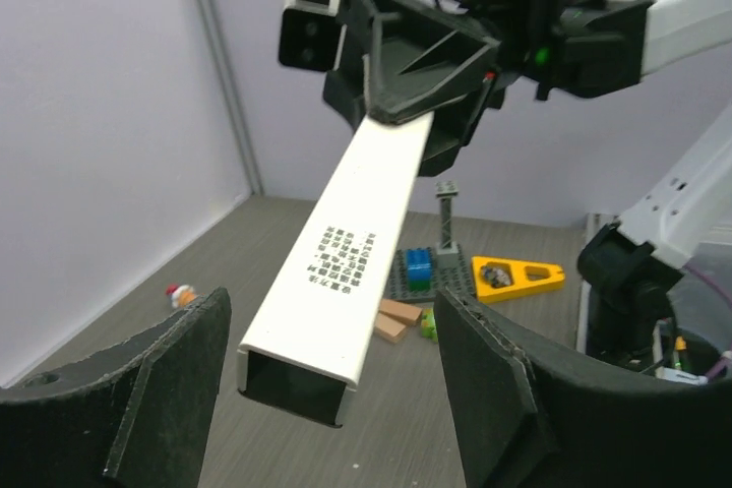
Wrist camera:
Q: what's the side-to-side gap from the fingers to the white bar near [311, 327]
A: 0.6 centimetres left
Q: What distance is the white bar near [311, 327] from the camera at?
A) 2.5 centimetres
B) 1.2 centimetres
C) 10.6 centimetres
D) 5.1 centimetres
A: C
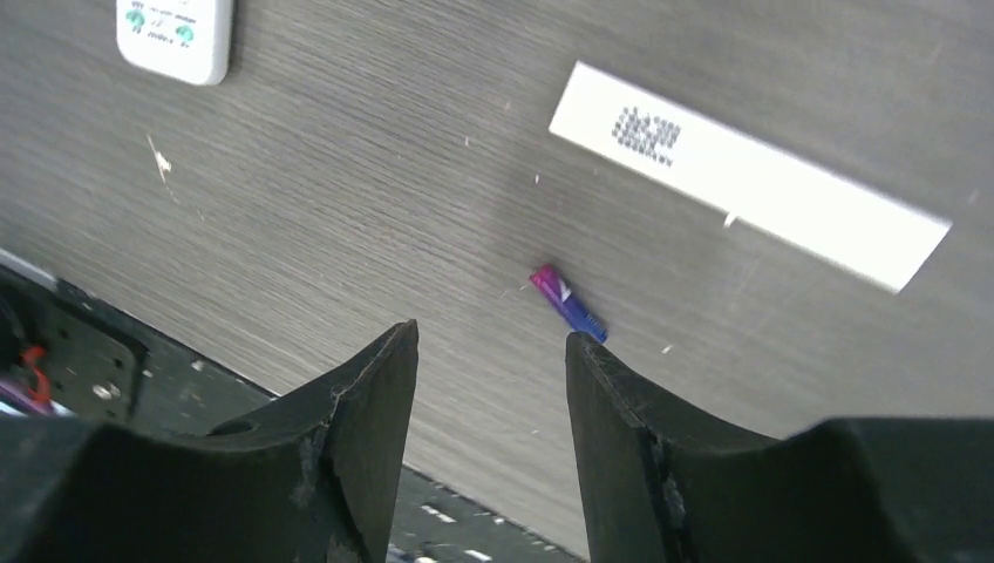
Q: what's the side-to-side gap from the fingers to the remote control near [174, 32]
A) 13.7 centimetres right
B) 13.7 centimetres left
A: B
Q: What distance is the purple-blue battery near [546, 280] from the camera at?
A) 22.5 centimetres
B) 11.6 centimetres
A: A
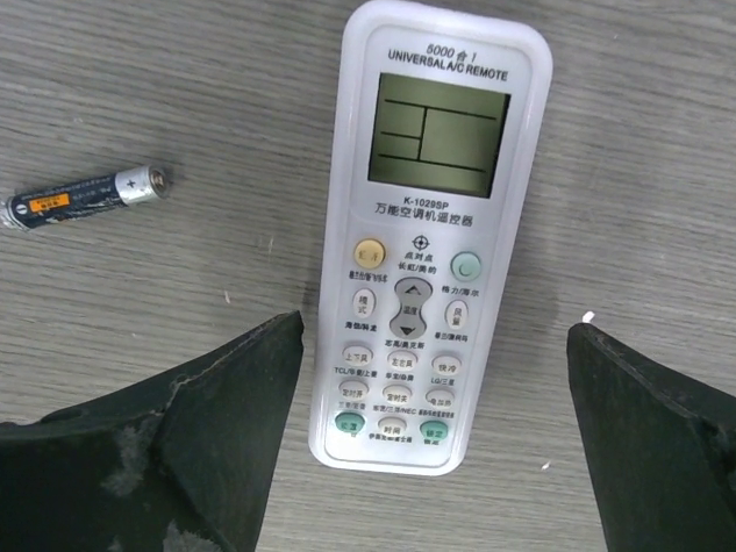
Q: what's the side-to-side gap from the fingers to the remote control near [444, 70]
A: 0.4 centimetres right
Q: What distance is the remote control near [444, 70] from the camera at?
A) 11.5 centimetres
B) 7.7 centimetres
A: A
